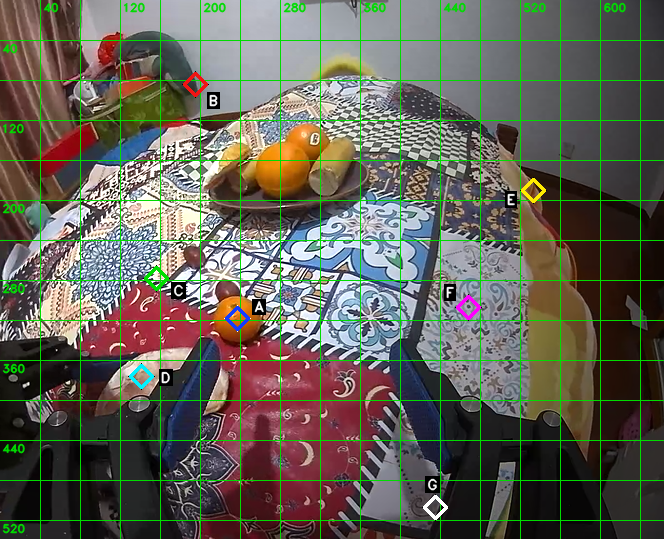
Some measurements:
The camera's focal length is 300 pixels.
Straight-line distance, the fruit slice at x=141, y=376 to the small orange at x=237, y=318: 7.8 cm.
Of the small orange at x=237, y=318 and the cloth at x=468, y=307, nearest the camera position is the small orange.
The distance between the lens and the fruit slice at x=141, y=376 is 15.9 cm.
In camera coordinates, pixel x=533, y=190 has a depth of 48.2 cm.
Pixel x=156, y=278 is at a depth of 25.5 cm.
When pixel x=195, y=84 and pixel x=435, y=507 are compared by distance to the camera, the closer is pixel x=435, y=507.
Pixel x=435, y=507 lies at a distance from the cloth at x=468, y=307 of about 16.0 cm.
